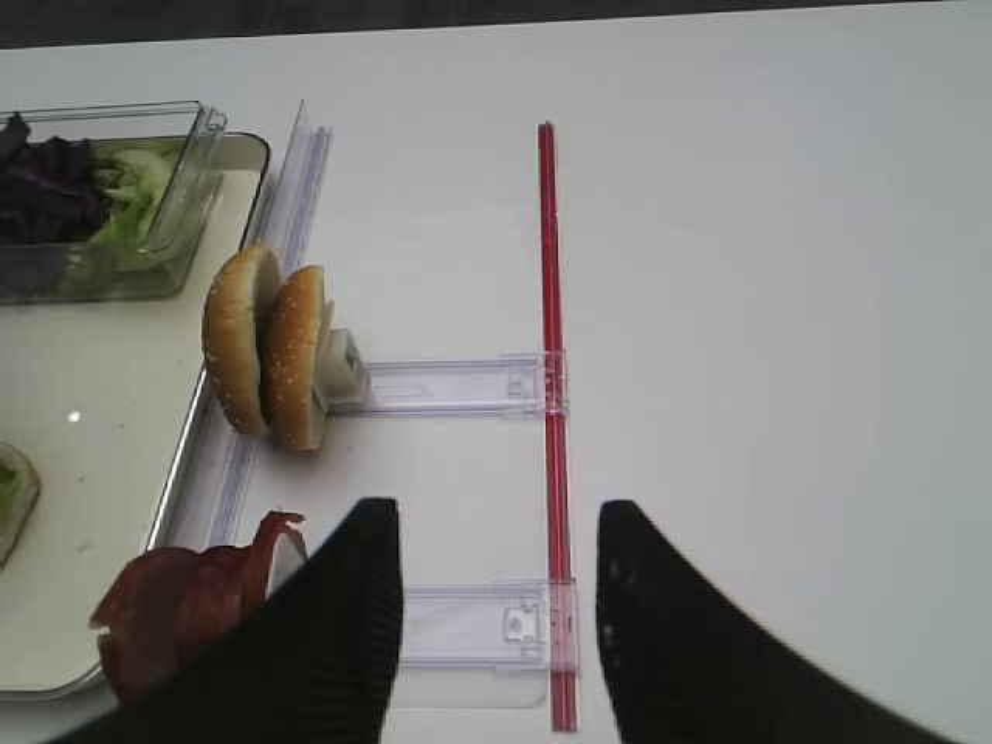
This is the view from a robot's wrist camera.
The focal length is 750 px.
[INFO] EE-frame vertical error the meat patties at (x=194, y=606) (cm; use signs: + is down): 11
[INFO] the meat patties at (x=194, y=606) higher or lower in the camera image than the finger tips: lower
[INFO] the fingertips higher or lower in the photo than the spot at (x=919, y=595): higher
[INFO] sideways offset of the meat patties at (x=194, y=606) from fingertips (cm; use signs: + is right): -11
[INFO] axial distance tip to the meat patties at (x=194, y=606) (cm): 11
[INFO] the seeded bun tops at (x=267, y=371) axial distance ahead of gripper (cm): 21
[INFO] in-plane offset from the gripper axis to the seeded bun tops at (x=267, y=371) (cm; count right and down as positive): (-10, 7)
